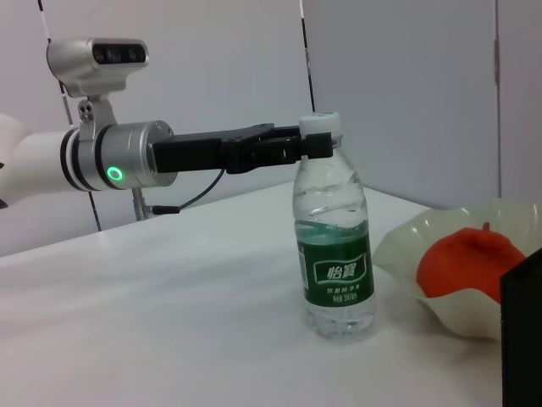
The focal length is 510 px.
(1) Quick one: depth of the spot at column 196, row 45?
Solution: 82.8 cm.
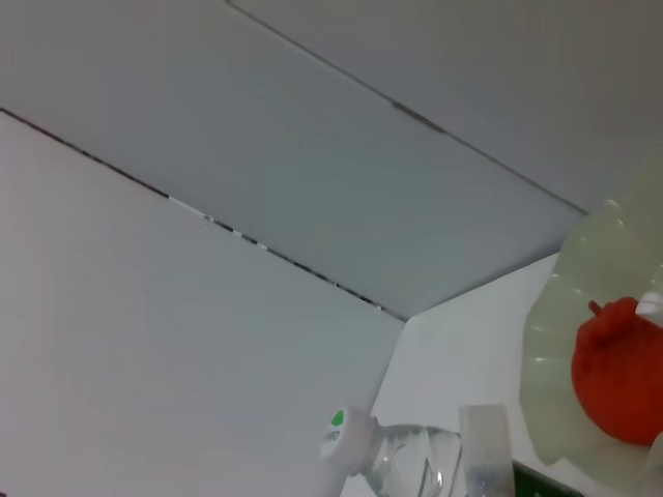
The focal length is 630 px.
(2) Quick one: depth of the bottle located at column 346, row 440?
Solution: 32.5 cm.
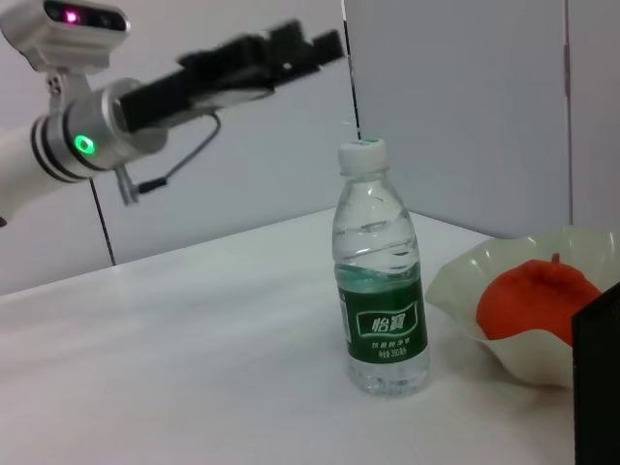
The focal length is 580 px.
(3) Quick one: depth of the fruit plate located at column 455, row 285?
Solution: 48.0 cm.
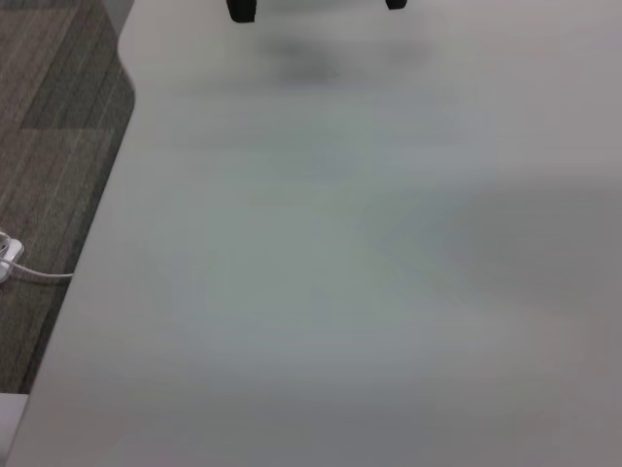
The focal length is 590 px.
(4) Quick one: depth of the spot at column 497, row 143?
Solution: 28.2 cm.
